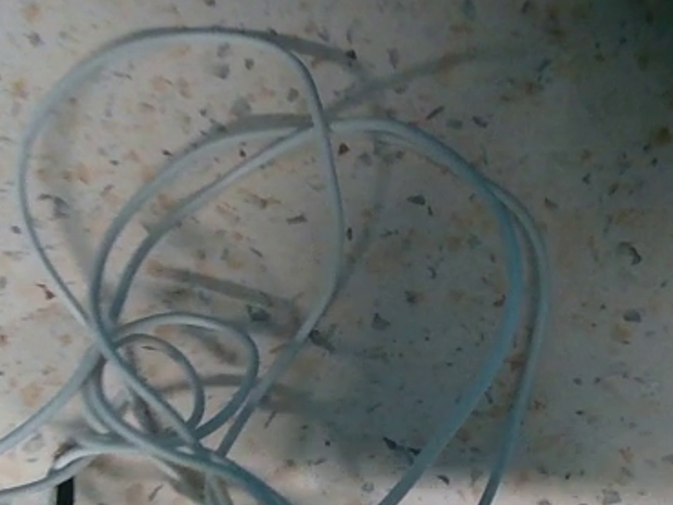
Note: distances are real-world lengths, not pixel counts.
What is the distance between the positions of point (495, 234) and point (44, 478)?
9.2cm

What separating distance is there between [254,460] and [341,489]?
0.016 metres

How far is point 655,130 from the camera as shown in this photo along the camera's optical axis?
4.55 inches

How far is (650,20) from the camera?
0.116 metres

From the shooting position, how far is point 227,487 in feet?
0.414

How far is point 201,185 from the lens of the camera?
4.95 inches

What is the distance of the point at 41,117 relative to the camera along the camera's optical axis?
130 mm

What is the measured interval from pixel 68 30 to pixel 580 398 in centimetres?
10.8

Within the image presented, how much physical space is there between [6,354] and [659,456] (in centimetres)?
11.7

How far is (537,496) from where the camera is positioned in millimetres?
119

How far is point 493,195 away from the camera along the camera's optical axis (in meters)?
0.119

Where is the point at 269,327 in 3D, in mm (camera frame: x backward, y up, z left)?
(-125, -13, 12)

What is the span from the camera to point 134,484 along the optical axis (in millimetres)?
128

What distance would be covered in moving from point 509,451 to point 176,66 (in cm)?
8.7

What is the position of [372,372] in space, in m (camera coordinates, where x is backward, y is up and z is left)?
(-0.122, -0.021, -0.006)

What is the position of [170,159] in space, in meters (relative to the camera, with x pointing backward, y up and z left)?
(-0.127, 0.016, 0.028)

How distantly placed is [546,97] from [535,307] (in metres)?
0.035

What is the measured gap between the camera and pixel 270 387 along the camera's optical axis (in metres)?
0.125
